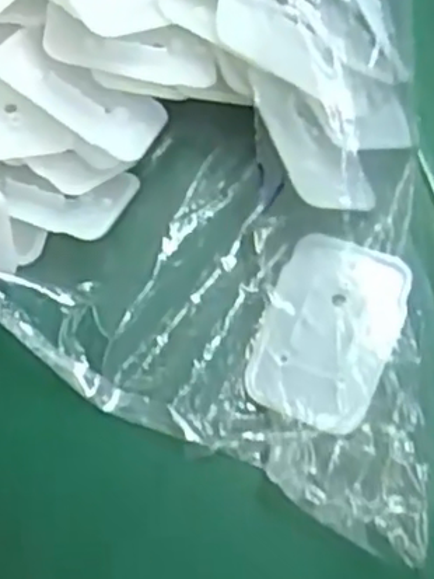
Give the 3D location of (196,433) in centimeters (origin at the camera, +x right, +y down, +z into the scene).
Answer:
(-0.7, 4.8, 28.9)

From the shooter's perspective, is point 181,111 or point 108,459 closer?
point 108,459

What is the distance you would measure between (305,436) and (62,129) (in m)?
0.142

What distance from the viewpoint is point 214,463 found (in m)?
0.288

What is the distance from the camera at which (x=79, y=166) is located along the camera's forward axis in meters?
0.315

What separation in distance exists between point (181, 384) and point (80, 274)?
5.8cm

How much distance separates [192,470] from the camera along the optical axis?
287 millimetres

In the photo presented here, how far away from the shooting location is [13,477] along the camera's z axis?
0.295 metres

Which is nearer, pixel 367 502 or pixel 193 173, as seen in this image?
pixel 367 502

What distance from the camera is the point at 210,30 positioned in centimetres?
31.1

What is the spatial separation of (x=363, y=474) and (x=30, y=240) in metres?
0.145

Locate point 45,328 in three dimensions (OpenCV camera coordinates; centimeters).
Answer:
(-6.2, 1.4, 29.7)

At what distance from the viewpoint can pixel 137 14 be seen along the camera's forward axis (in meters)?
0.307

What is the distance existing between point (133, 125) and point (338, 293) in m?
0.100

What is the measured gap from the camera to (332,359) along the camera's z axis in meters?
0.296

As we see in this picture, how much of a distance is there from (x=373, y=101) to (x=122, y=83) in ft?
0.325

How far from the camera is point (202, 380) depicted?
296 mm

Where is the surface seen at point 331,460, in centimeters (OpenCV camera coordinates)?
(3.7, 5.5, 28.7)

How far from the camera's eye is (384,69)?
32.4cm

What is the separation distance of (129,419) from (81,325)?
0.120 feet
